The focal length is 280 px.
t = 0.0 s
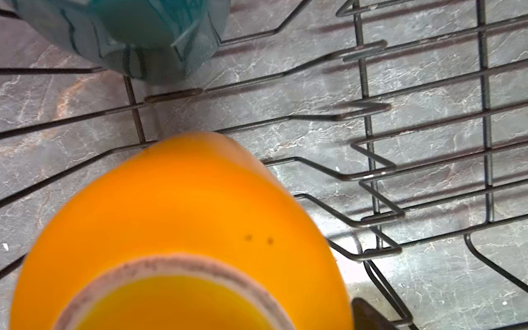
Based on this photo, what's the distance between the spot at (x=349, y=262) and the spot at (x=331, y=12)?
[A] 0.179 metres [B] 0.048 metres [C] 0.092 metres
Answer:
[A] 0.179 metres
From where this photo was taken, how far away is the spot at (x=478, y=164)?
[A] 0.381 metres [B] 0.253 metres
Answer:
[B] 0.253 metres
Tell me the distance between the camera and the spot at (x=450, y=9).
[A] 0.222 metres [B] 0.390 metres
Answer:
[A] 0.222 metres
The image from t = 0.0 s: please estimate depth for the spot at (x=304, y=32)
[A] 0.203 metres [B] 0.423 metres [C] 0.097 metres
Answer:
[A] 0.203 metres
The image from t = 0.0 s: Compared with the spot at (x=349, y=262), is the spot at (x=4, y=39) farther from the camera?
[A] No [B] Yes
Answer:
[A] No
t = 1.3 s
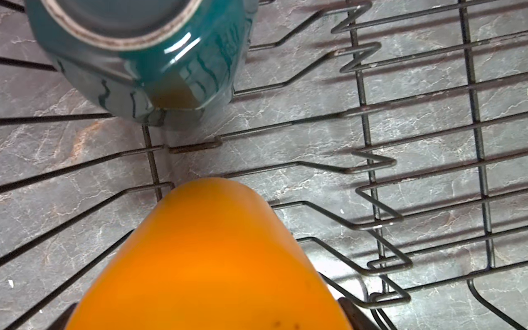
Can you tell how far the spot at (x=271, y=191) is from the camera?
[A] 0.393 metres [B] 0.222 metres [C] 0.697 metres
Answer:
[B] 0.222 metres
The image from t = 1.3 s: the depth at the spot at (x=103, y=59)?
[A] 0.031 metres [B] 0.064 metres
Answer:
[B] 0.064 metres
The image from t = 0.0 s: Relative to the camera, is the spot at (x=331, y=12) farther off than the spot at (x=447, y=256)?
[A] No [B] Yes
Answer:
[A] No
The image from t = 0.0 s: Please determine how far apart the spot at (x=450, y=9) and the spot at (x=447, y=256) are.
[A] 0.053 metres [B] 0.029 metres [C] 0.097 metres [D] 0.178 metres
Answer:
[D] 0.178 metres
